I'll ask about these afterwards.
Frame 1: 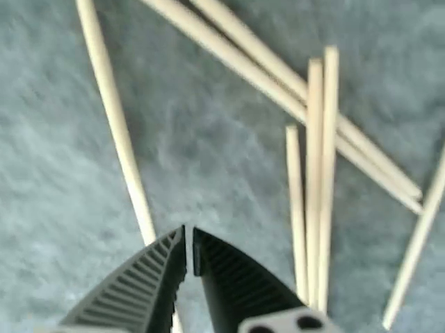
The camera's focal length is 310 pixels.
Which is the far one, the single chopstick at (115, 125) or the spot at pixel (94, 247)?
The spot at pixel (94, 247).
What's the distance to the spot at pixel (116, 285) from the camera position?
3.4 in.
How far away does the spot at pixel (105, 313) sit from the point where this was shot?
3.0 in.
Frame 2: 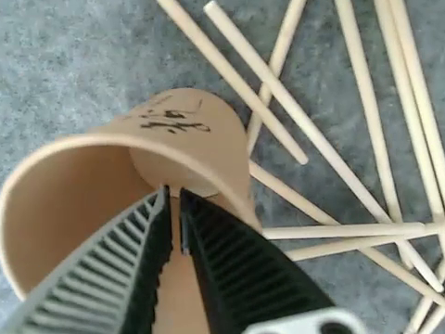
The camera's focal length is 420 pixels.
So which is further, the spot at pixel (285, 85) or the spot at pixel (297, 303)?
The spot at pixel (285, 85).
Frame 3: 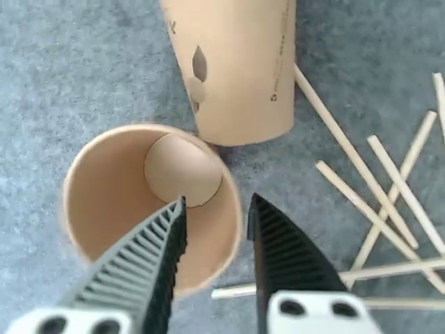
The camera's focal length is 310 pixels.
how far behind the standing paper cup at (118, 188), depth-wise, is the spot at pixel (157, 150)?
1.2 in.
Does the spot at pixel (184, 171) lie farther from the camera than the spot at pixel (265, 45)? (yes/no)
Yes.
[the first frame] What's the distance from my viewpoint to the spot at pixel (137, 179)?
5.2 in.
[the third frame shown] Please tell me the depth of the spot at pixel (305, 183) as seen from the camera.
8.2 in.
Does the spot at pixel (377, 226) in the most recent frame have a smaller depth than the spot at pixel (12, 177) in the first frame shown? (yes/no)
No.
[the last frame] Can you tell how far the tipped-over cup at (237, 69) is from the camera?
5.5 in.
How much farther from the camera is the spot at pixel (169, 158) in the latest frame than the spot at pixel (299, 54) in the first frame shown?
3.9 in.
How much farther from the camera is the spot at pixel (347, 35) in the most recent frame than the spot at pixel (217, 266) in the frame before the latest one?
3.6 in.
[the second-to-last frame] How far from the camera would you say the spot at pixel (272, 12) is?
6.9 in.
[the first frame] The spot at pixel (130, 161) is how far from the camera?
5.0 in.
